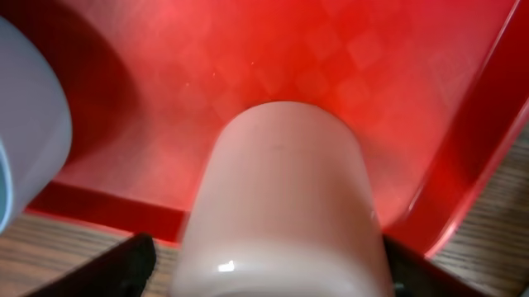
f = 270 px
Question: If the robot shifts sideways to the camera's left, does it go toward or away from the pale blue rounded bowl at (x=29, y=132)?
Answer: toward

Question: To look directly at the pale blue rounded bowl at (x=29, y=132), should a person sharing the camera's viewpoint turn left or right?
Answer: left

